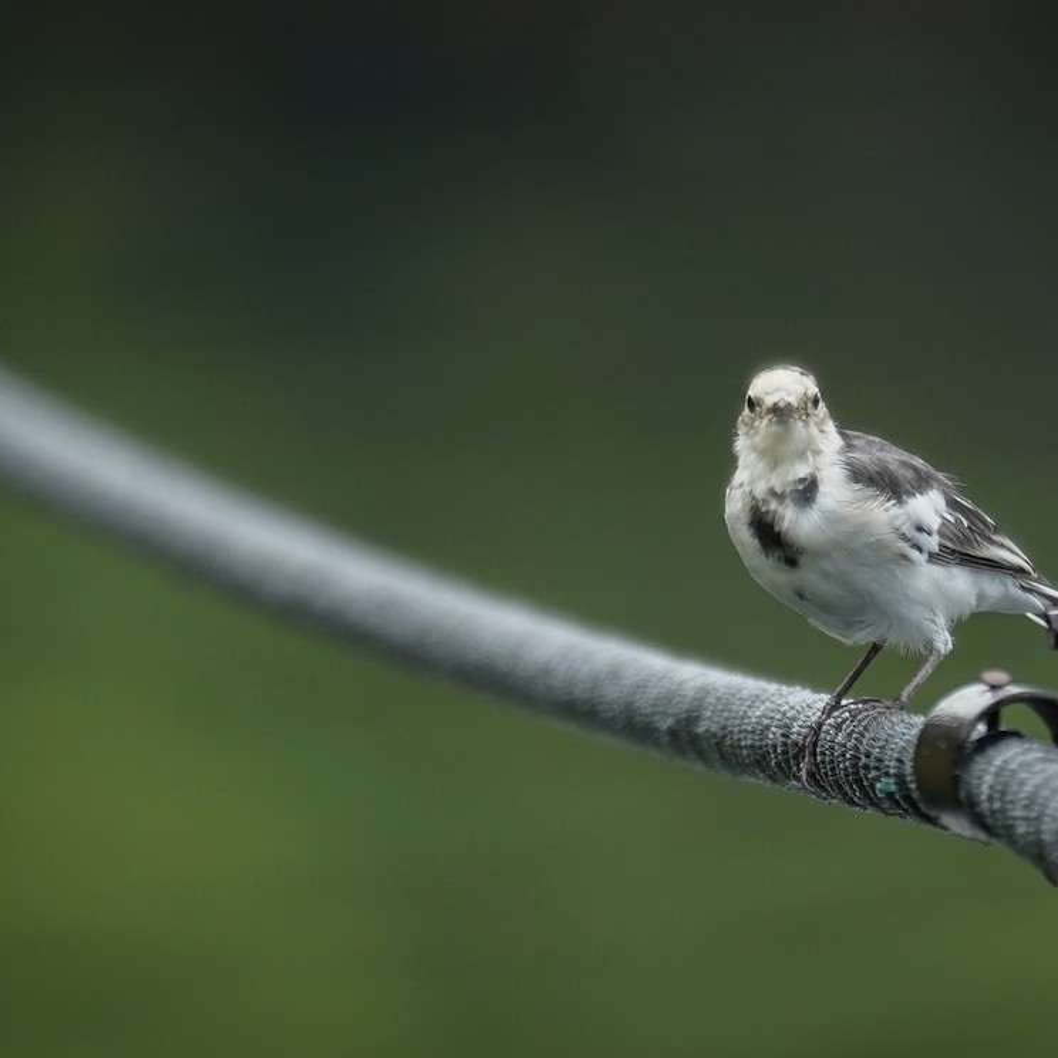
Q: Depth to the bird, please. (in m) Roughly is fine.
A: Around 1.01 meters
